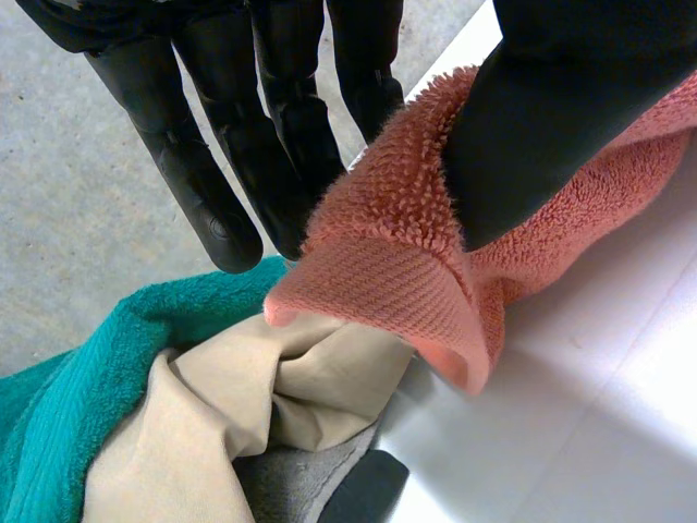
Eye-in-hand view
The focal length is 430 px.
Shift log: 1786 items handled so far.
Input: Say the depth of the beige cloth located at x=241, y=404.
Output: 204 mm
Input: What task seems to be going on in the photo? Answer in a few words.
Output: Picking up or sorting cloths
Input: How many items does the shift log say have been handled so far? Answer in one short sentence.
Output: The log says 1786 items have been handled so far.
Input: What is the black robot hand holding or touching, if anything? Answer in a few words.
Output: A coral-coloured towel
Input: What's the camera depth reading for the spot at x=121, y=406?
Output: 207 mm
Input: Of the two, the spot at x=150, y=345 and the spot at x=475, y=506, which one is farther back?
Output: the spot at x=150, y=345
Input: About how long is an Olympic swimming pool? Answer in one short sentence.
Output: An Olympic swimming pool is 50 metres long.
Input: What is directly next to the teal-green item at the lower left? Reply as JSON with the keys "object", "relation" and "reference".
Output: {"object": "beige cloth", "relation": "next to", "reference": "teal-green towel"}
